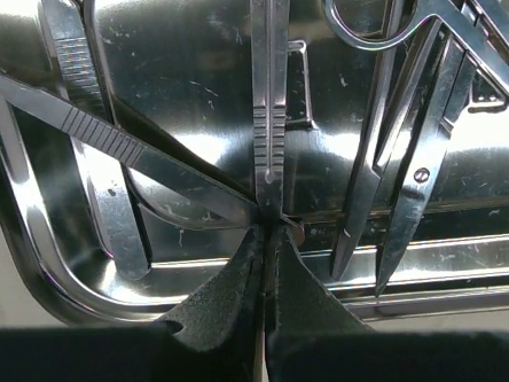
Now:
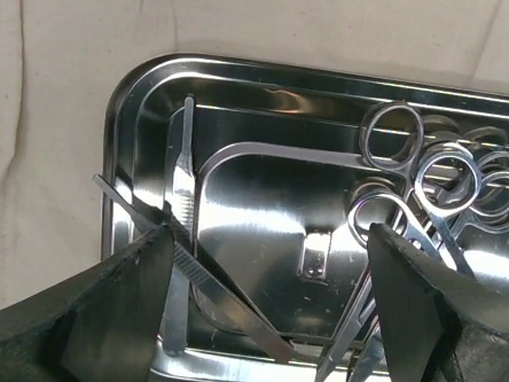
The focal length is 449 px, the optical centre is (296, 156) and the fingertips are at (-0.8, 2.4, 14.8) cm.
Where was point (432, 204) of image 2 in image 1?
out of view
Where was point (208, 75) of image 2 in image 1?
out of view
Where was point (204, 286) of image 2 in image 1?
[144, 165]
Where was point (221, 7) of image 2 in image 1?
out of view
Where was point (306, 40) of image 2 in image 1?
out of view
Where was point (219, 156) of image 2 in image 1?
out of view
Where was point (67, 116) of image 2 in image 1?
out of view
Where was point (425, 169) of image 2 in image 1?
out of view
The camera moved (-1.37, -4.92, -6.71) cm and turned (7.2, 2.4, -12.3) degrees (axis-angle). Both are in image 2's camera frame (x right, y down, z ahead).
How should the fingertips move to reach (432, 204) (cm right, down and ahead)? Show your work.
Match in image 1: out of view, so can't triangulate
Estimated depth ≈ 18.9 cm
Right of the camera = (x - centre x) · depth / focal length = (432 - 296) · 18.9 / 449 = 5.7 cm
Down from the camera = (y - centre y) · depth / focal length = (204 - 156) · 18.9 / 449 = 2.0 cm
From the fingertips = (right, down, depth) - fingertips = (5.7, 2.0, 18.9) - (-0.8, 2.4, 14.8) = (6.5, -0.4, 4.1) cm
Between the fingers? no
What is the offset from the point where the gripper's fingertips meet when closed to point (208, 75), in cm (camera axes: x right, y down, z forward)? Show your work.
Match in image 1: out of view, so can't triangulate
Estimated depth ≈ 18.1 cm
Right of the camera = (x - centre x) · depth / focal length = (208 - 296) · 18.1 / 449 = -3.5 cm
Down from the camera = (y - centre y) · depth / focal length = (75 - 156) · 18.1 / 449 = -3.3 cm
From the fingertips = (right, down, depth) - fingertips = (-3.5, -3.3, 18.1) - (-0.8, 2.4, 14.8) = (-2.7, -5.7, 3.3) cm
Between the fingers? no
